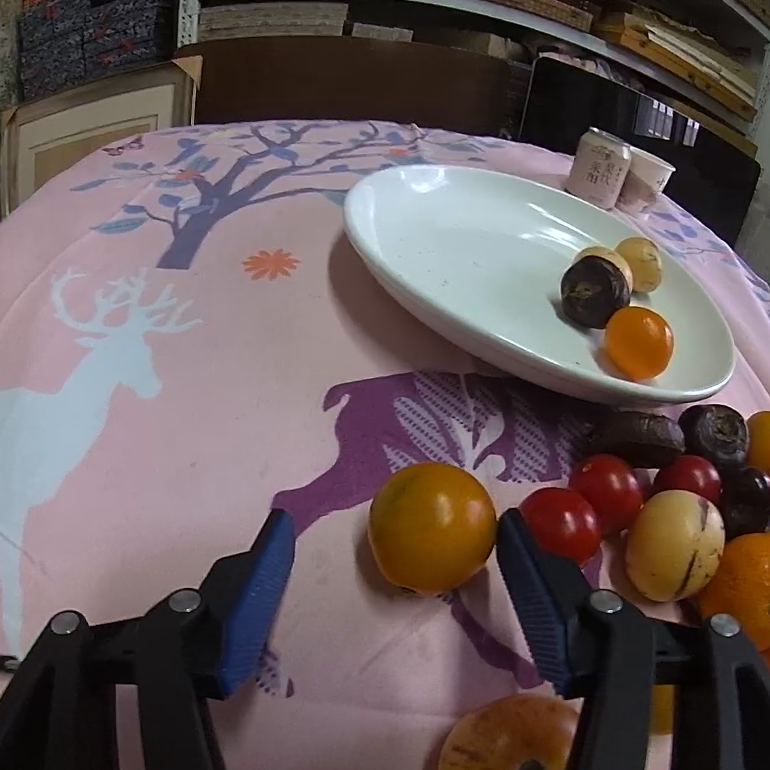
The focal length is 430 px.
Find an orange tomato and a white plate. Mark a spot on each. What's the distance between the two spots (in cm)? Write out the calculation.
Orange tomato: at (433, 518), depth ≈ 10.7 cm
White plate: at (475, 250), depth ≈ 26.2 cm
Difference in the image plane ≈ 13.9 cm
Depth difference = 26.2 - 10.7 = 15.5 cm
Distance = √(difference in the image plane² + depth difference²) = √(13.9² + 15.5²) = 20.8 cm
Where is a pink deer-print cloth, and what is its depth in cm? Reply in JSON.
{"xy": [173, 351], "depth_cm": 17.7}
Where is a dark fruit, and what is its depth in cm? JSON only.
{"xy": [595, 288], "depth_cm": 20.9}
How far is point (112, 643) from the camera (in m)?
0.063
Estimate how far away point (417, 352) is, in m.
0.199
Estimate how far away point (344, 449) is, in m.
0.159
